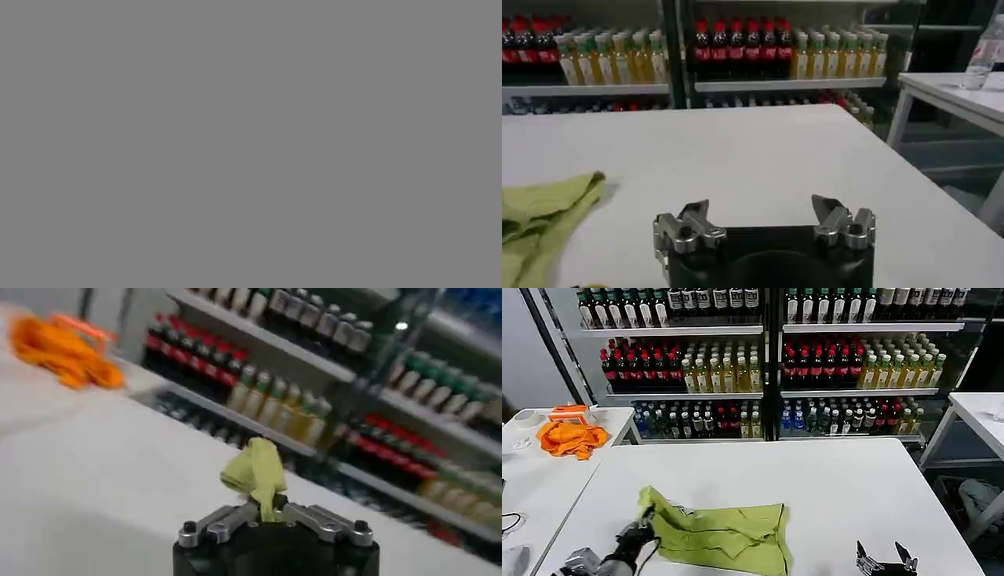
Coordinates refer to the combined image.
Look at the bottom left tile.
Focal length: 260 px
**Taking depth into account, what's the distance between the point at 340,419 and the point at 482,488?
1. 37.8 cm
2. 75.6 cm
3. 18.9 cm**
2.

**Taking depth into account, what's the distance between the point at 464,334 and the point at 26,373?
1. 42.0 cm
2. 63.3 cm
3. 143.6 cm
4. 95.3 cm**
3.

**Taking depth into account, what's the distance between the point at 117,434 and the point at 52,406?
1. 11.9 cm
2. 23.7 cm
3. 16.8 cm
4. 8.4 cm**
1.

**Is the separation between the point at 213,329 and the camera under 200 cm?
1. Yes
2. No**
1.

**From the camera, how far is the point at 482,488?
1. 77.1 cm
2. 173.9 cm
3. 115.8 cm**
3.

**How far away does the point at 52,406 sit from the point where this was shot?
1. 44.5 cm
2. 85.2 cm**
1.

